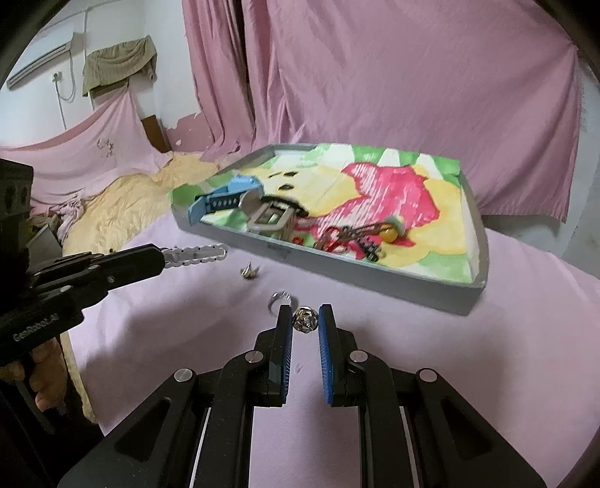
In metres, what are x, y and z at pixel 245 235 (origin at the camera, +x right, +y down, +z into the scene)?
(-0.050, -0.015, 0.203)

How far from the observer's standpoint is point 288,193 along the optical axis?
0.309m

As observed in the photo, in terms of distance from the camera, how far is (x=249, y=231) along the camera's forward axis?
20.7 cm

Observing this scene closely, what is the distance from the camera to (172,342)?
15.9 cm

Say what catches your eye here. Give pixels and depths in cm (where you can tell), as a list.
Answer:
- small knobbly silver ring (305, 319)
- silver chain bracelet (197, 255)
- blue watch (229, 199): 24.5 cm
- flat grey tray (375, 278): 16.2 cm
- tiny spiky earring (250, 270): 20.9 cm

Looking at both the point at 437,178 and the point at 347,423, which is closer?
the point at 347,423

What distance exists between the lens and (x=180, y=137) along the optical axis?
1885 mm

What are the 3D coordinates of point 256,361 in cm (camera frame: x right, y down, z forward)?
(-1.6, 3.8, 7.4)

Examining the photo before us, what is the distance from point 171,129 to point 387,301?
2592mm

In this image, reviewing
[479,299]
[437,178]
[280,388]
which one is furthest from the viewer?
[437,178]

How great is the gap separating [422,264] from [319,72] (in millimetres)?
955

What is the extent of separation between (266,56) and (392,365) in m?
1.246

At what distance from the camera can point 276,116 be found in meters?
0.898

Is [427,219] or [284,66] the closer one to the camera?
[427,219]

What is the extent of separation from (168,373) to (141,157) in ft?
7.996

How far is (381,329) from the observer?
0.154 m

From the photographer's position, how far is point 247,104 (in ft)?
3.964

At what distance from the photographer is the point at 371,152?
334mm
